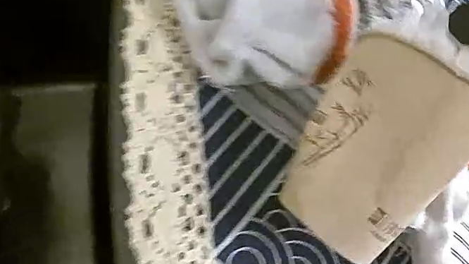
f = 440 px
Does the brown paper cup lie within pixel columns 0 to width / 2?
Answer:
no
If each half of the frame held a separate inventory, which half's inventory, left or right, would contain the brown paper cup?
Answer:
right
